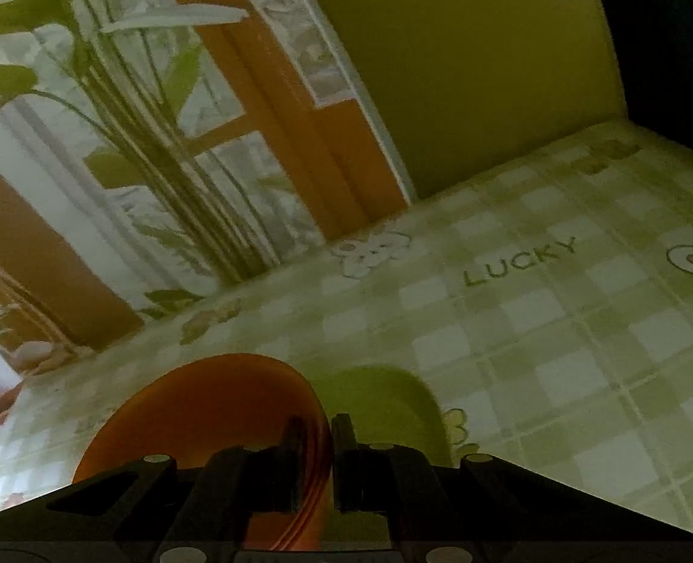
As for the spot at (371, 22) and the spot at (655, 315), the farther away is the spot at (371, 22).
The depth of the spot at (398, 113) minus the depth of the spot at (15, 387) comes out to -15 cm.
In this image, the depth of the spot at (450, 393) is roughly 26 cm.
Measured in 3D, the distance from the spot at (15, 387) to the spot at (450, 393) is 72 cm.
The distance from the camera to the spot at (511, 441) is 22 cm.
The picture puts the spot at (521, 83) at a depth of 43 cm.
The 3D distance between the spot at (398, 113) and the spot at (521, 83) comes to 14 cm.
